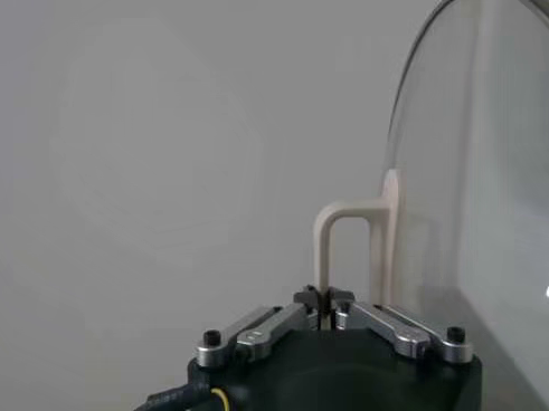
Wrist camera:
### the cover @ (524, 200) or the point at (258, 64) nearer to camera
the cover @ (524, 200)

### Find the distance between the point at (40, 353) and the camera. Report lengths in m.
0.710 metres

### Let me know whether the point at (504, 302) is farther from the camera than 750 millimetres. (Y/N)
N

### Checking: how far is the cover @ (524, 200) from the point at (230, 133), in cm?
41.1 centimetres

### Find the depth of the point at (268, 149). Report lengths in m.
0.585 metres

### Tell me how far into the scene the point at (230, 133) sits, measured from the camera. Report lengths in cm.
58.4 centimetres

